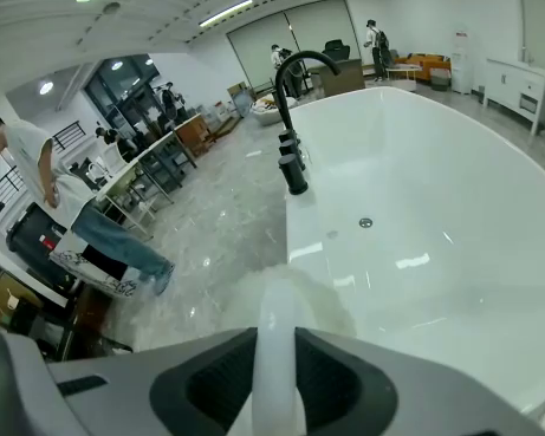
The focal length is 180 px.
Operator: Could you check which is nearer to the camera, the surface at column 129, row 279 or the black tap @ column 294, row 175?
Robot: The black tap @ column 294, row 175 is closest.
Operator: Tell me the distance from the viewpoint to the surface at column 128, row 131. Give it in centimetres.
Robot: 515.5 centimetres from the camera.
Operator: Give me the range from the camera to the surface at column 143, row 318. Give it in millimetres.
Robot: It's 1103 millimetres away.
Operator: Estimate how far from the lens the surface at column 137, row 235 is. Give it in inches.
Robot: I'd say 85.7 inches.
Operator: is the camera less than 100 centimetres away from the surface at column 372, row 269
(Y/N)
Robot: Y
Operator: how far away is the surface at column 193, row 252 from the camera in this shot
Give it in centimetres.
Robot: 141.7 centimetres from the camera.
